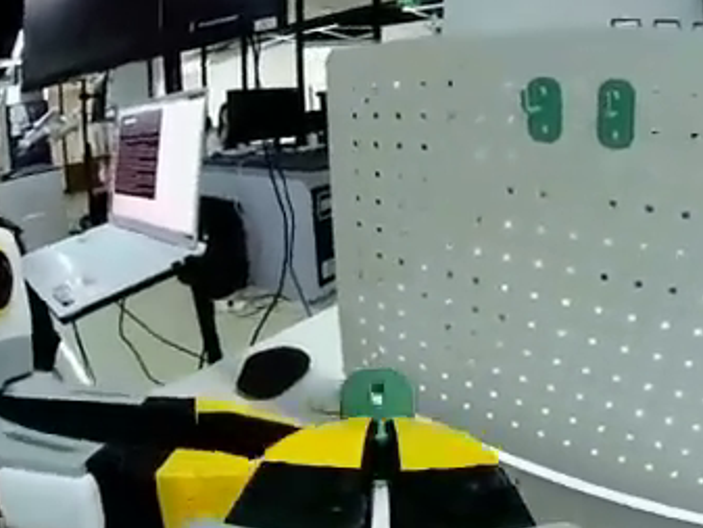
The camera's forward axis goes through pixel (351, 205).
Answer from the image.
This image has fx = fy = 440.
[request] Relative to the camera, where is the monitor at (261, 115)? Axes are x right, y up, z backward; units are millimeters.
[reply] -779, 668, -2931
